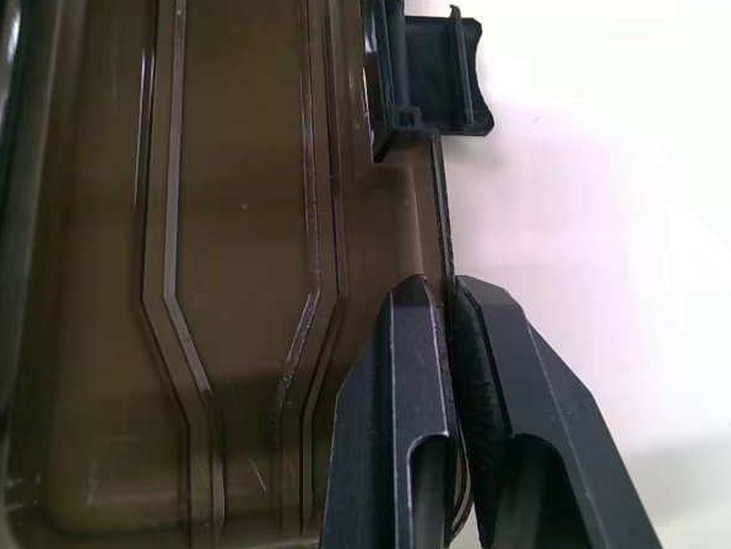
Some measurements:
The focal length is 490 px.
Out of point (505, 398) and point (210, 182), which is closer in? Answer in JSON. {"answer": "point (505, 398)"}
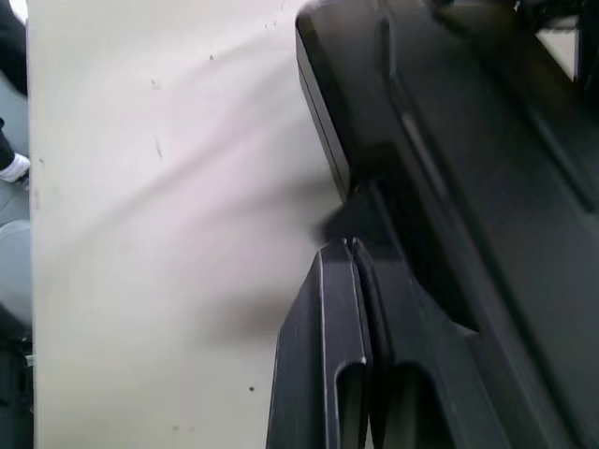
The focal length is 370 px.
Out of point (383, 188) and point (272, 71), which is closer in? Answer in JSON. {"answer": "point (383, 188)"}
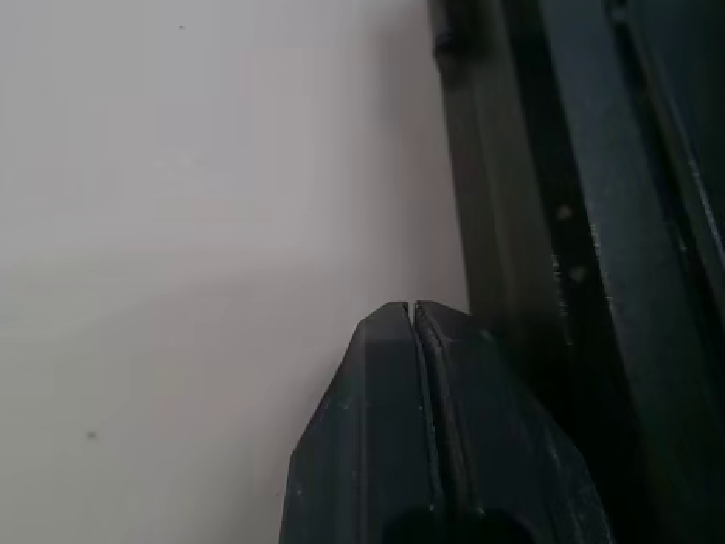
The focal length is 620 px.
Out of point (553, 237) and point (447, 17), which is closer in? Answer in JSON. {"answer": "point (553, 237)"}
